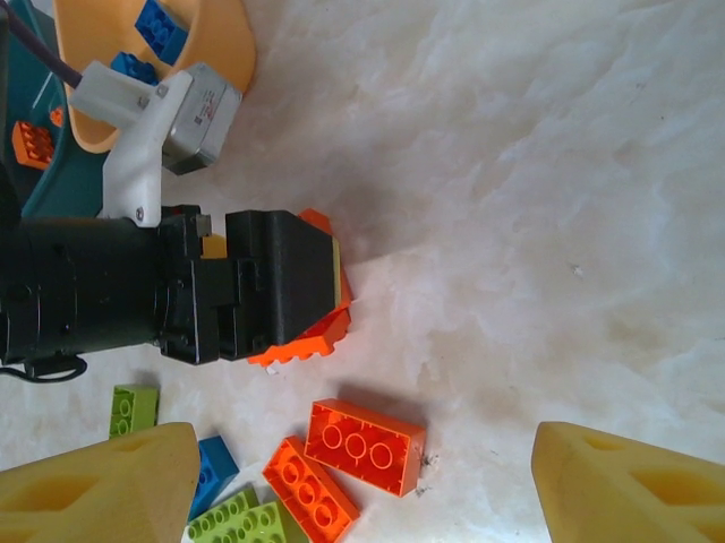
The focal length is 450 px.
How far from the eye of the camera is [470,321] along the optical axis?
23.5 centimetres

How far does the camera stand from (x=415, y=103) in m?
0.27

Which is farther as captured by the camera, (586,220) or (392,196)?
(392,196)

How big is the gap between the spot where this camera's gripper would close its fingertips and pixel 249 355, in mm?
105

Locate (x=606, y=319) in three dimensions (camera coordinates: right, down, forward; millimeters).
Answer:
(111, 20, 201)

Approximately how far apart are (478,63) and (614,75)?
0.07 m

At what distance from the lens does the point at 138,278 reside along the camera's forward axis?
0.570ft

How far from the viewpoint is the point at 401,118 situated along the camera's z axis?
27.0cm

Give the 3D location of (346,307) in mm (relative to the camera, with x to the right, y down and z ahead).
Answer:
(-10, 19, 271)

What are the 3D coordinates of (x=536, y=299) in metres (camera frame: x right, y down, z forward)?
(0.085, 0.011, 0.218)

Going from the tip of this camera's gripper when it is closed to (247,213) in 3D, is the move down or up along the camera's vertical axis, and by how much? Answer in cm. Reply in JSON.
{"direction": "up", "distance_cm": 6.2}

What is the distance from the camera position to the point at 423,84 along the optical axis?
10.40 inches

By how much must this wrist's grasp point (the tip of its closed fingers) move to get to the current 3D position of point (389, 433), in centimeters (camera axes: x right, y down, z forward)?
(1.3, 4.9, 14.4)

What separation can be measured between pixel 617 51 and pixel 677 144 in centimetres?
5.4

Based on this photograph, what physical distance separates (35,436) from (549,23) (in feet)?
1.94

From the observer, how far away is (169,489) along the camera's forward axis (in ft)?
0.27

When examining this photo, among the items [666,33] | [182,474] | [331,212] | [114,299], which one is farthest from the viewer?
[331,212]

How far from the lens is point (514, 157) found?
0.758 feet

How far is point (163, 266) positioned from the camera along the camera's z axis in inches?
7.20

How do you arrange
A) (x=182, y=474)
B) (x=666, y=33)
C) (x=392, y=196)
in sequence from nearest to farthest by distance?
(x=182, y=474), (x=666, y=33), (x=392, y=196)

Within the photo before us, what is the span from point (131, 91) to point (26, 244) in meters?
0.09

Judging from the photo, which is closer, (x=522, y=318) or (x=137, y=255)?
(x=137, y=255)

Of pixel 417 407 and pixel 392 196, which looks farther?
pixel 392 196

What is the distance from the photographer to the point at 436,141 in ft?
0.84

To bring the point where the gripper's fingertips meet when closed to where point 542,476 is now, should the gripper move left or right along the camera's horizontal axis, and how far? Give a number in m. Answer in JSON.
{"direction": "right", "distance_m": 0.036}

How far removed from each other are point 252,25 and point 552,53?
0.24m

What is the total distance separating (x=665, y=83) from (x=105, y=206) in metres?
0.26
